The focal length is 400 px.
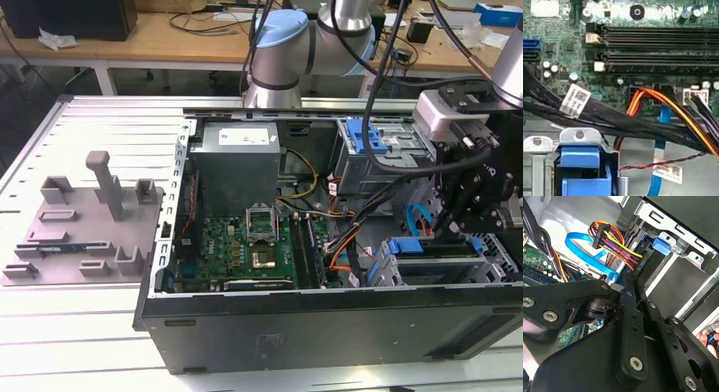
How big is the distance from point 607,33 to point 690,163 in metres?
0.126

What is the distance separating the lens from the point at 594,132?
0.545 feet

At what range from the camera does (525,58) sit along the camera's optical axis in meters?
0.301

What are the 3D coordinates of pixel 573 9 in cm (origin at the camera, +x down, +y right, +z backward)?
(-6.8, -3.7, -31.4)

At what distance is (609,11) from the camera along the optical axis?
0.315 metres

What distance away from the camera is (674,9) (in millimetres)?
323

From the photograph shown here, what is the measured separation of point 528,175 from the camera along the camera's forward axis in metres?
0.312

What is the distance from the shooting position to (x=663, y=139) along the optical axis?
0.259 metres

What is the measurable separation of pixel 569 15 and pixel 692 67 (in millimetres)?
102

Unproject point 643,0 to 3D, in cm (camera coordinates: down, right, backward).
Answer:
(-7.4, 1.7, -32.1)

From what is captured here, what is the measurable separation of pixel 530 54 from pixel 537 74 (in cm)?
1.8

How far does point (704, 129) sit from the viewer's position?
0.269 meters

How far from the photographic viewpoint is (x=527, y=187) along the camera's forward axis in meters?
0.311

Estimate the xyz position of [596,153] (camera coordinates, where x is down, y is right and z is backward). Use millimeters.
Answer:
(23, -10, -164)

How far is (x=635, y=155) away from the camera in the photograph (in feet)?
1.061
